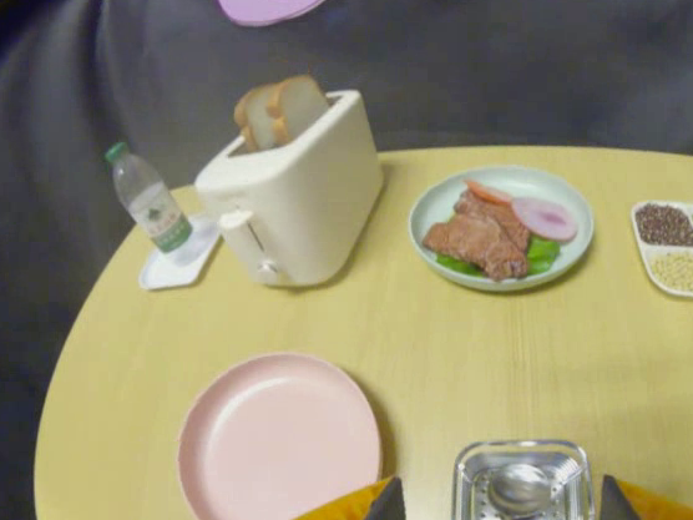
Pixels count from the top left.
depth diff the point at (596, 206) - the point at (681, 458): 25.1 cm
depth diff the point at (576, 29) - the point at (470, 309): 7.2 cm
depth diff the point at (171, 334) - the point at (304, 196): 11.2 cm
the point at (383, 474) distance from lens: 28.8 cm
direct distance the point at (470, 309)–the point at (304, 196): 20.6 cm
point-to-point distance the point at (681, 458)–the point at (576, 29): 65.4 cm
